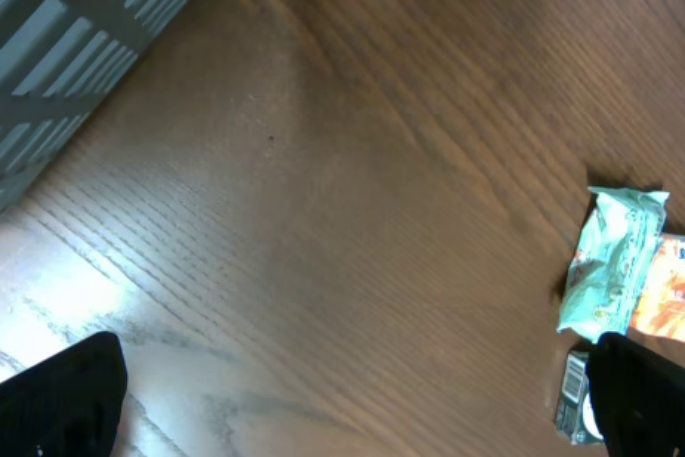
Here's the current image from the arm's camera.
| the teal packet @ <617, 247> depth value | 0.33 m |
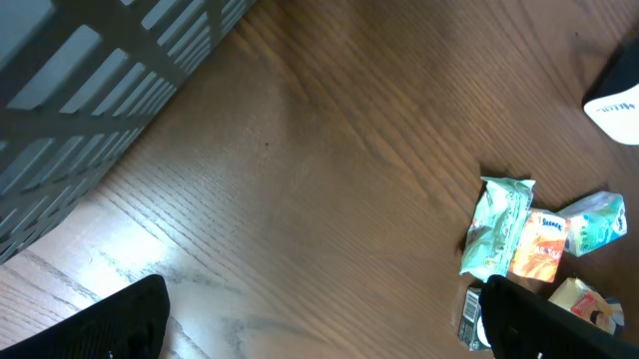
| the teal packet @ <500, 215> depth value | 0.33 m |
